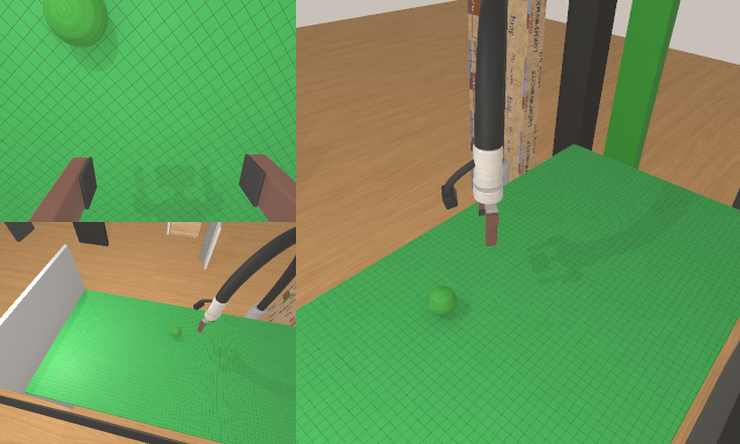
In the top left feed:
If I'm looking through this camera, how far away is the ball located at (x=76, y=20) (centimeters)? Estimated at 14.5 cm.
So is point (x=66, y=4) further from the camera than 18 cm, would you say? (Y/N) N
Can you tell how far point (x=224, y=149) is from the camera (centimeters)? I'd estimate 25.7 cm.
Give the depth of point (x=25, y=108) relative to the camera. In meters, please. I'd say 0.234 m.
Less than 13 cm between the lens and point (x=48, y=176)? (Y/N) N
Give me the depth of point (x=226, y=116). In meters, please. That's 0.238 m.
